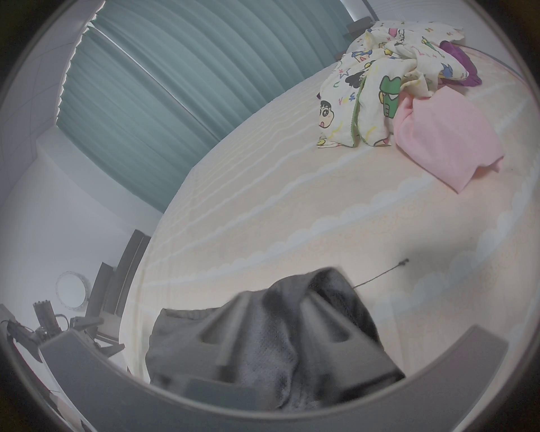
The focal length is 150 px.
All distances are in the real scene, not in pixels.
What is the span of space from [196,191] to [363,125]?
56.1 cm

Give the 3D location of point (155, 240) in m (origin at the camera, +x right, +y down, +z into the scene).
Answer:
(-0.567, 0.119, 0.610)

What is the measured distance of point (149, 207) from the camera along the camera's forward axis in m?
1.921

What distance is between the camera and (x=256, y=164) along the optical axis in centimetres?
30.9

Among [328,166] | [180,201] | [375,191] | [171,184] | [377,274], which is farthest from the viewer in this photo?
[171,184]

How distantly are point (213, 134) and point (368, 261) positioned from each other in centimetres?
163.5

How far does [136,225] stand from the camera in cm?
167.2

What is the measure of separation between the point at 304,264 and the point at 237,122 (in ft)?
4.981

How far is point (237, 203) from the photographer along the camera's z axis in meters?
0.262

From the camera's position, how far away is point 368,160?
137mm

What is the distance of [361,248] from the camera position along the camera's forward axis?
0.331 feet

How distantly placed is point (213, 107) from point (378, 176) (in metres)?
1.532

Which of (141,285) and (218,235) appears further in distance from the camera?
(141,285)

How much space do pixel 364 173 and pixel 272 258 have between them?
0.130 meters

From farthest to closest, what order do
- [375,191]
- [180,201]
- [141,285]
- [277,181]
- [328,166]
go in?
1. [180,201]
2. [141,285]
3. [277,181]
4. [328,166]
5. [375,191]

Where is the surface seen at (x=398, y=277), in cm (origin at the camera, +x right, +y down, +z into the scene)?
(8.7, 4.1, 7.4)

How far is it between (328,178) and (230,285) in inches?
6.74

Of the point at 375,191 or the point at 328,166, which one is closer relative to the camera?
the point at 375,191

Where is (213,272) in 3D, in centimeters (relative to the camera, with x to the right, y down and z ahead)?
(-8.2, 8.1, 19.7)

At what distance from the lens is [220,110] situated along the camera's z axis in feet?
3.750

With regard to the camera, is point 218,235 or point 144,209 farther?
point 144,209

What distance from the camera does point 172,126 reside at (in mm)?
1206

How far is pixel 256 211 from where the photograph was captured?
0.211 m
